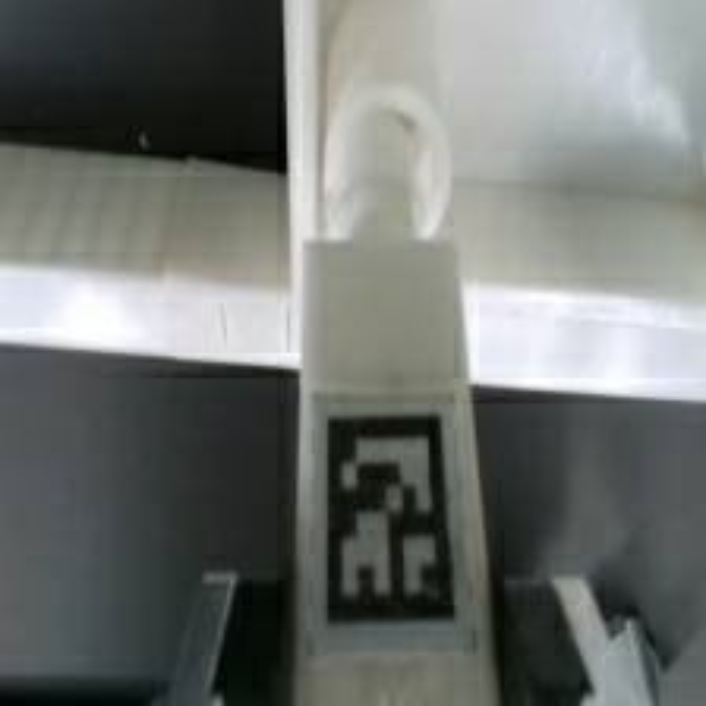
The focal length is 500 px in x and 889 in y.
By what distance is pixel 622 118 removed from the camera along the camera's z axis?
149 mm

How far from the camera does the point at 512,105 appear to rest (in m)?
0.148

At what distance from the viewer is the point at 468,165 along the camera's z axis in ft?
0.515

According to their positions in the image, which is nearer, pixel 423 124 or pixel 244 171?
pixel 423 124

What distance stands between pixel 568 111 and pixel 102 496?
9.38 inches

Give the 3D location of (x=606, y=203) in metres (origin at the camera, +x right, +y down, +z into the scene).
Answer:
(0.079, -0.026, 0.160)

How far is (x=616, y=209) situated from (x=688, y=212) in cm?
2.5

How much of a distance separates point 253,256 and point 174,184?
3.1 cm

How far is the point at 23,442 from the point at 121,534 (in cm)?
5.8

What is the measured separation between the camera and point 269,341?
0.155 meters

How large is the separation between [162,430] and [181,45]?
11.9cm

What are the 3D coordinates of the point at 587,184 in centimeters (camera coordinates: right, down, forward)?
(7.4, -2.9, 16.0)

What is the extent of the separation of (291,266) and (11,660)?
34.6 centimetres

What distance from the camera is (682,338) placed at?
0.154m

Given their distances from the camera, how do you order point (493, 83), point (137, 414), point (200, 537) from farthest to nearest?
point (200, 537) → point (137, 414) → point (493, 83)

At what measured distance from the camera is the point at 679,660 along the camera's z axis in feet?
1.137

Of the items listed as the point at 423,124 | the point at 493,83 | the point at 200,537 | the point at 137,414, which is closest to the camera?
the point at 423,124

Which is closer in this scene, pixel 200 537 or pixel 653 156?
pixel 653 156

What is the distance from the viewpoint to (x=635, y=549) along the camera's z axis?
0.277 m

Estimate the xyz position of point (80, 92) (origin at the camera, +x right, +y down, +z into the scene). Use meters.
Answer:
(-0.084, -0.043, 0.151)

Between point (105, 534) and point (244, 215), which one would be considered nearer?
point (244, 215)

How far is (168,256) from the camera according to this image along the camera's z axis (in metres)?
0.149

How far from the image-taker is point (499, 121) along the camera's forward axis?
0.150 meters
